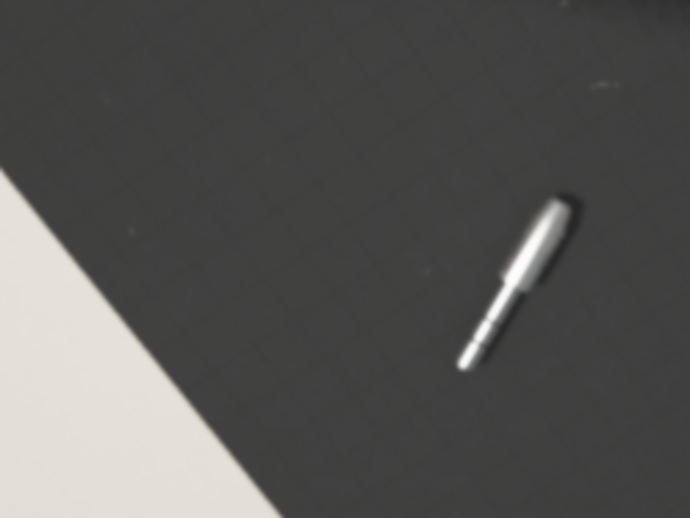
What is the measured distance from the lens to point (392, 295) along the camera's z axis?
0.946ft

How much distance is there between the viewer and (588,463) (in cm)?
29.5

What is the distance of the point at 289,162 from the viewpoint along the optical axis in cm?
28.2

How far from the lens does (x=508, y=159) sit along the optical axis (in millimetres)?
273

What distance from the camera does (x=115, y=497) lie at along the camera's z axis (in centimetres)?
31.6

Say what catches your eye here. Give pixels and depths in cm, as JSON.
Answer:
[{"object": "plug", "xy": [519, 275], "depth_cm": 27.1}]

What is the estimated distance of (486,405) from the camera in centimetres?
29.4
